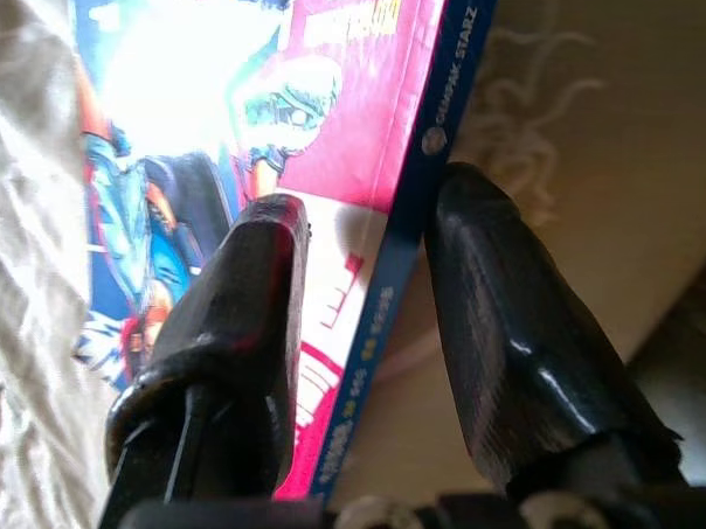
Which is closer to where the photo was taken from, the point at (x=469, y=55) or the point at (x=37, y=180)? point at (x=469, y=55)
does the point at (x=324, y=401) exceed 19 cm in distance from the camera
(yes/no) no
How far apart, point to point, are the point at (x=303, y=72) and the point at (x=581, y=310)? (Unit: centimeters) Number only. 8.4
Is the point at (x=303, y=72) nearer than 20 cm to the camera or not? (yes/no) yes
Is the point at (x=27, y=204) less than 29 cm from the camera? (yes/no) yes
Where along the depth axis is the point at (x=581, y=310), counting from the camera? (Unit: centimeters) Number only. 6.2
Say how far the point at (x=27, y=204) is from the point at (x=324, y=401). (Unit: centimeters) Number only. 18.8
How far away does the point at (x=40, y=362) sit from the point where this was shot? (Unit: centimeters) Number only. 26.9
